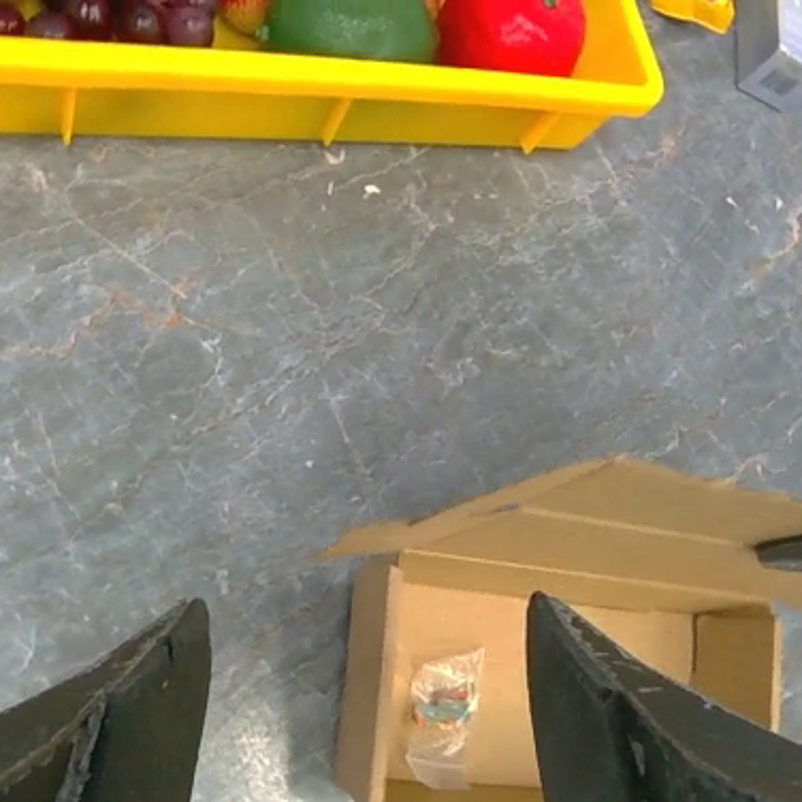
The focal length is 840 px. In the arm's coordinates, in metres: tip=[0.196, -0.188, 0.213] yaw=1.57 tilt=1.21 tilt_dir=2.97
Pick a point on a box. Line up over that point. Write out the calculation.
Box: at (636, 542)
Going straight down, the gripper lands at: (166, 710)
Offset right in the image ≈ 0.115 m
Offset up in the image ≈ 0.041 m
Image right, in the arm's axes = (cos(yaw), sin(yaw)) = (cos(1.57), sin(1.57)) = (0.001, 1.000)
Image up, in the arm's axes = (-sin(yaw), cos(yaw)) = (-1.000, 0.001)
Move = offset right × image right + offset up × image up = 0.115 × (0.001, 1.000) + 0.041 × (-1.000, 0.001) = (-0.041, 0.115) m
Goal = tip + move = (0.196, -0.188) + (-0.041, 0.115) = (0.155, -0.073) m
Distance to move = √((-0.041)² + 0.115²) = 0.122 m
Lined up before the move (within 0.02 m)? 0.122 ≥ 0.02, so no
